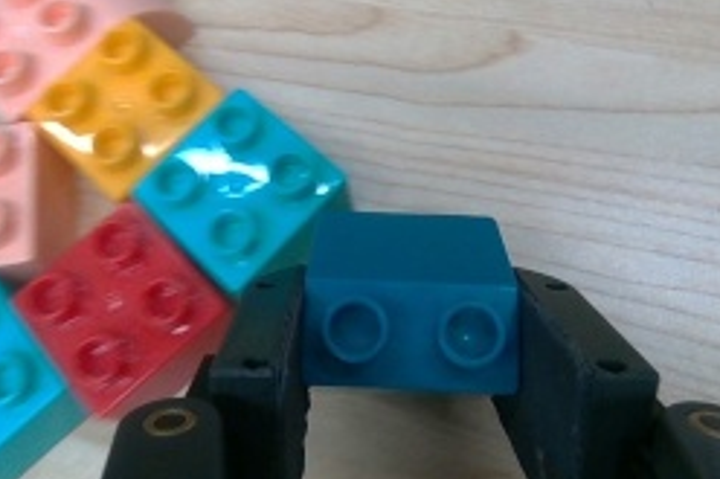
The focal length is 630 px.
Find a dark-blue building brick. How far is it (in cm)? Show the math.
Position in the image: (413, 300)
Edges: (305, 298), (514, 306)
Size in the image = √((514 − 305)² + (306 − 298)²) = 209 px
True size ≈ 3.0 cm
Distance = focal length × true size / size in the image = 630 × 3.0 / 209 = 9.0 cm
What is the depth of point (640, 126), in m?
0.138
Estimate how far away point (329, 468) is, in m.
0.127
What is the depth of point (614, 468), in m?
0.075
